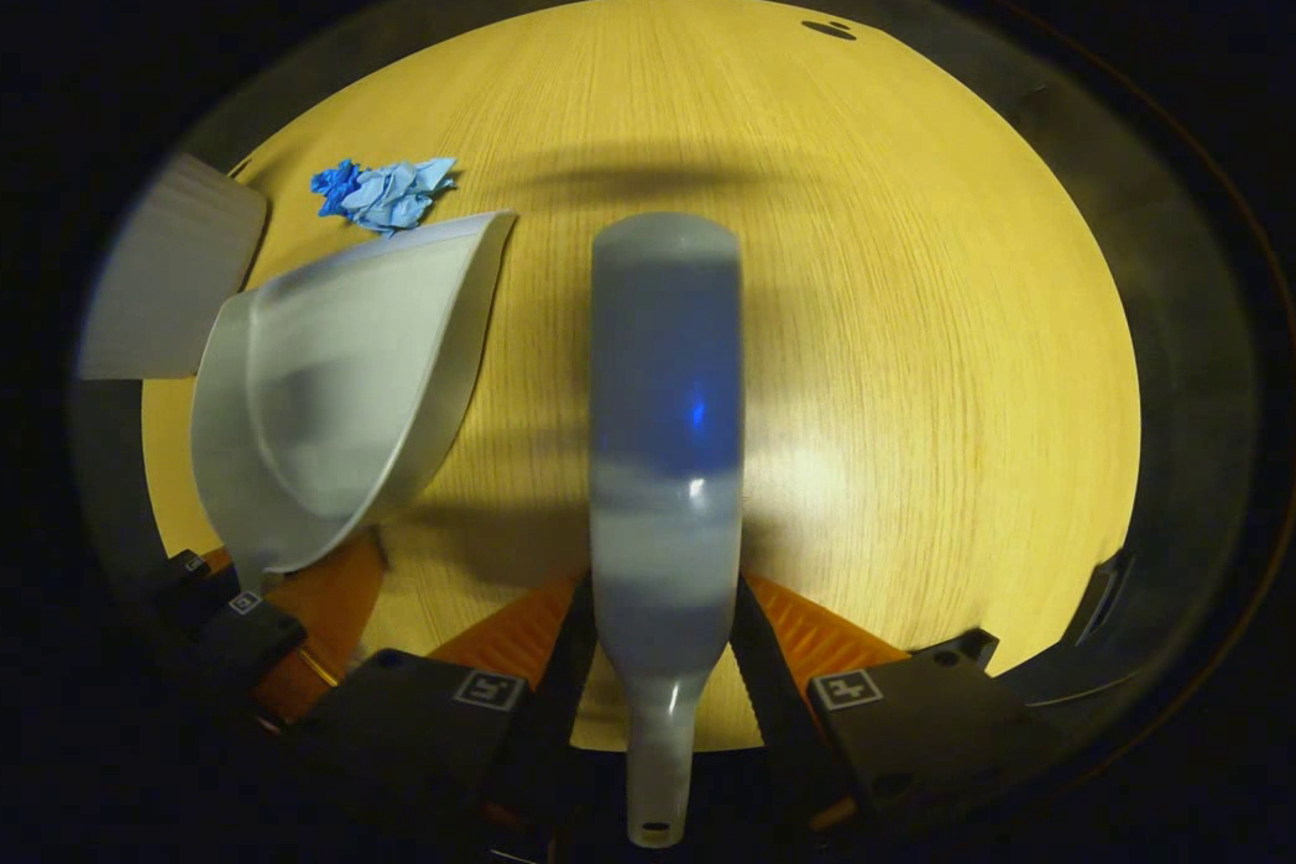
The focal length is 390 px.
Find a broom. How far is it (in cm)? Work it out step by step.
Position in the image: (667, 419)
Edges: (590, 531), (741, 531)
Apparent size = 741 − 590 = 151 px
Real size ≈ 4.1 cm
Depth = focal length × real size ÷ apparent size = 390 × 4.1 ÷ 151 = 10.6 cm
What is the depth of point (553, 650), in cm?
8.0
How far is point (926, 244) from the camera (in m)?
0.12
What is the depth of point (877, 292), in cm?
12.3
